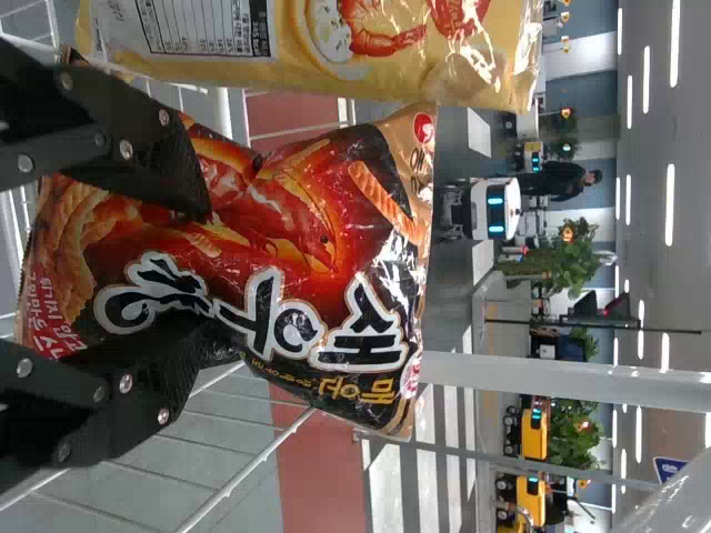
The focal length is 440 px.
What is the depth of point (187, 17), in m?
0.205
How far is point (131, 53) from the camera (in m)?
0.220
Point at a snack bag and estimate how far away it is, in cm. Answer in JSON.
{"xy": [448, 52], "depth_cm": 19.6}
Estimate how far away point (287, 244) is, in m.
0.151
